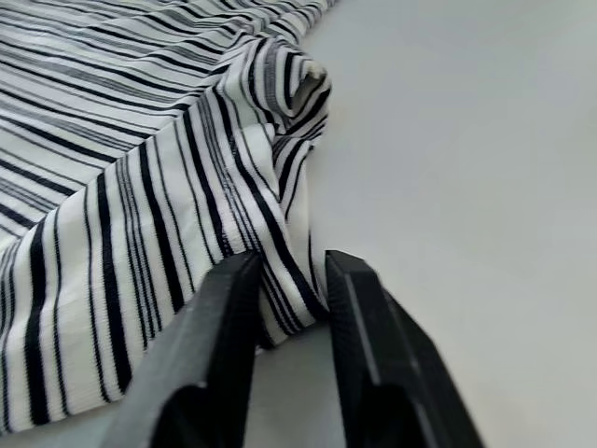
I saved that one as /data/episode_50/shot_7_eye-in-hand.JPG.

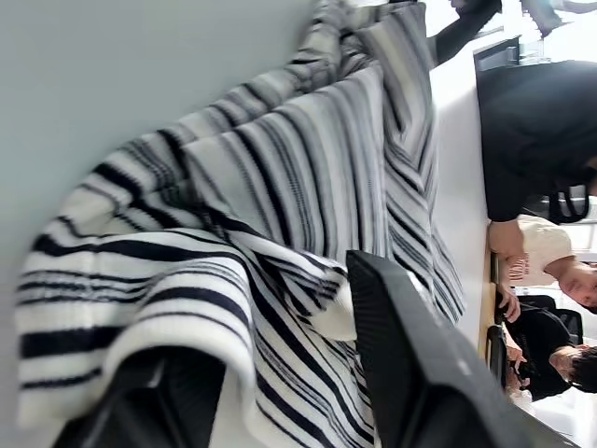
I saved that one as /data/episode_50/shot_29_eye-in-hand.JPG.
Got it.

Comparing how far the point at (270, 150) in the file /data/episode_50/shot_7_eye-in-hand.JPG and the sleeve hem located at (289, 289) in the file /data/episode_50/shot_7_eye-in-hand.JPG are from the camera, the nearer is the sleeve hem located at (289, 289) in the file /data/episode_50/shot_7_eye-in-hand.JPG.
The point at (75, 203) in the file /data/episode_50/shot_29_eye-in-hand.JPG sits 7.5cm from the camera.
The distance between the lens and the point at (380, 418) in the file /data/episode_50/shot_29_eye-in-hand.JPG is 7.3cm.
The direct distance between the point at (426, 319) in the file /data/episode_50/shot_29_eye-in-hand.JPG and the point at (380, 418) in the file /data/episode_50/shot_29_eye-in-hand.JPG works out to 3.1cm.
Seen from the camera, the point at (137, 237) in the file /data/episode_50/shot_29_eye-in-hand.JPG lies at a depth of 8.1cm.
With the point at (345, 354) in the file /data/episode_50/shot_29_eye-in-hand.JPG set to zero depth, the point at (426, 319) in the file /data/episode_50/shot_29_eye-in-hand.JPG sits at -7.5cm.
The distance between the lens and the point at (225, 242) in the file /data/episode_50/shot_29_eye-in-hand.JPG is 9.3cm.
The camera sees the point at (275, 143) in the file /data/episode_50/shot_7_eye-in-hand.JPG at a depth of 12.2cm.
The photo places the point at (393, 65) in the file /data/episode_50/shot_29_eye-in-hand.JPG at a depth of 15.3cm.
